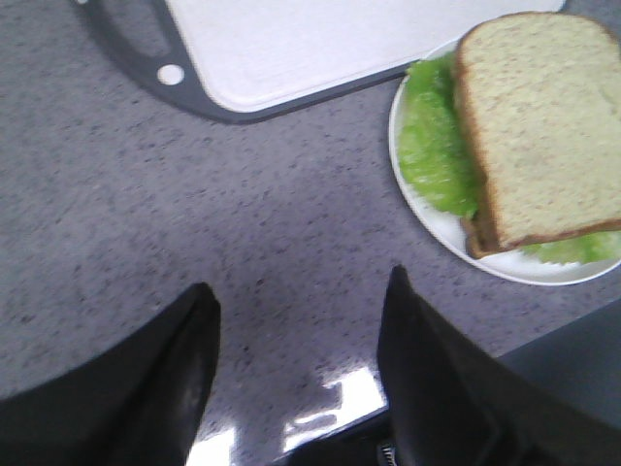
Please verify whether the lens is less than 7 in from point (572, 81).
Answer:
nope
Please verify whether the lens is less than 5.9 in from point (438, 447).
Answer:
yep
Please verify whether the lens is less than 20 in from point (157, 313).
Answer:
yep
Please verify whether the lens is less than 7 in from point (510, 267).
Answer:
nope
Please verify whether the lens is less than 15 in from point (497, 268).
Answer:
yep
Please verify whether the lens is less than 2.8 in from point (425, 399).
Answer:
nope
